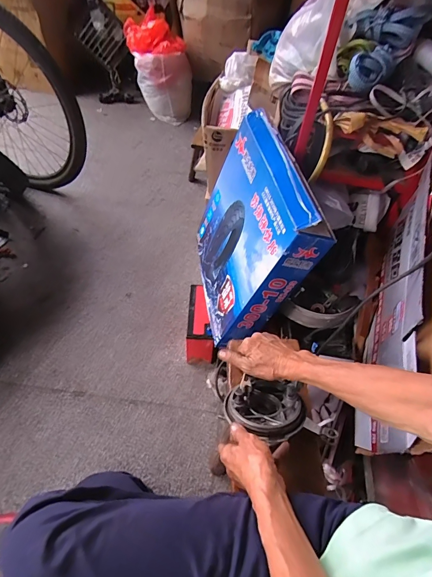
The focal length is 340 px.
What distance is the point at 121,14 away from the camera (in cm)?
194.1

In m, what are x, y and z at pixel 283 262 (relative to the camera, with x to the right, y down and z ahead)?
(0.133, -0.048, 0.646)

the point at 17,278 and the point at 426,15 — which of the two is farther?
the point at 17,278

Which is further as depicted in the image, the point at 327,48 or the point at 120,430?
the point at 120,430

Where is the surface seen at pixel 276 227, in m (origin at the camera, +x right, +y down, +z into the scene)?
(0.121, -0.117, 0.657)

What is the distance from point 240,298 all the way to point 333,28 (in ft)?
1.773

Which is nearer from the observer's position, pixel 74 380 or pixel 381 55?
pixel 381 55

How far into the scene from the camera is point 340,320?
0.845 m

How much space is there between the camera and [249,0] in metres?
1.783

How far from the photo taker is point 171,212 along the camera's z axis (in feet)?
4.956

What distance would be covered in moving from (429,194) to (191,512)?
0.682 meters

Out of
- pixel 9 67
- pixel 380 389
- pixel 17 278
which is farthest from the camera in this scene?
pixel 9 67

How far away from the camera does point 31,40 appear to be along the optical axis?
3.700ft

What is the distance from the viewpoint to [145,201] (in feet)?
5.048

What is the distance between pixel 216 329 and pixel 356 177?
0.509 m

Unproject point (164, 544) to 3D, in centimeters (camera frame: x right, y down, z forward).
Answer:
(-5.1, 25.9, 33.4)

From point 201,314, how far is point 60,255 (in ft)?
2.253

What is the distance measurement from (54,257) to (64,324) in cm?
31.4

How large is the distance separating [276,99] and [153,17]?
4.220 feet

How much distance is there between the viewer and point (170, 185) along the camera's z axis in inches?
64.52

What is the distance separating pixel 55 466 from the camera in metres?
0.859

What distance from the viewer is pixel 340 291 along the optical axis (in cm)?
84.1

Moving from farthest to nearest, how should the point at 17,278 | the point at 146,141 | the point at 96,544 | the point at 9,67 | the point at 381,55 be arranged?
the point at 9,67, the point at 146,141, the point at 17,278, the point at 381,55, the point at 96,544
